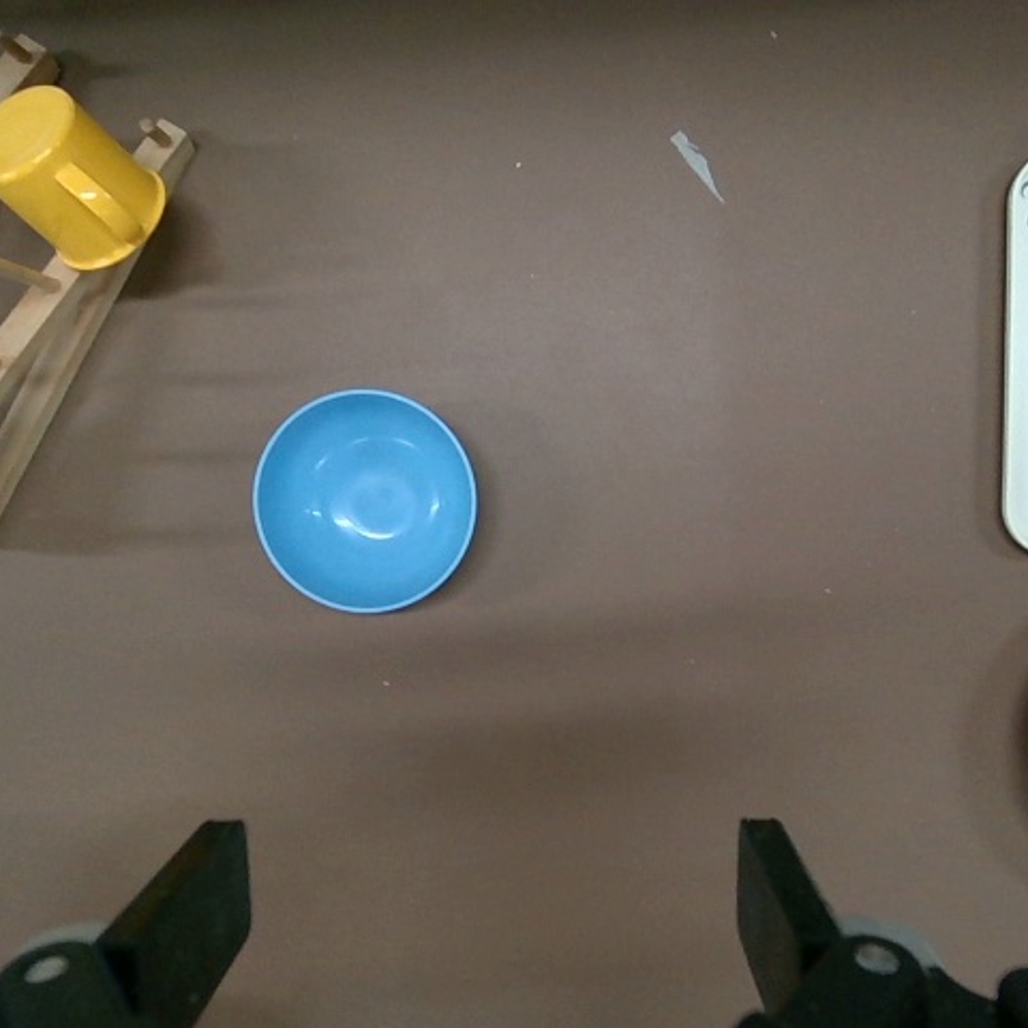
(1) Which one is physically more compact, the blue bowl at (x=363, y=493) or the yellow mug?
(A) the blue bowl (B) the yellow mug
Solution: B
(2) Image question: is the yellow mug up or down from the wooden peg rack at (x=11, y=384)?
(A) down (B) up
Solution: B
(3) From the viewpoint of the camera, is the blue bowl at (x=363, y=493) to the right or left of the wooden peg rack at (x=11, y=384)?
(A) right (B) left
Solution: A
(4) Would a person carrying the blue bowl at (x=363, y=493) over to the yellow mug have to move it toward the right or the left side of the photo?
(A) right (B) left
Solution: B
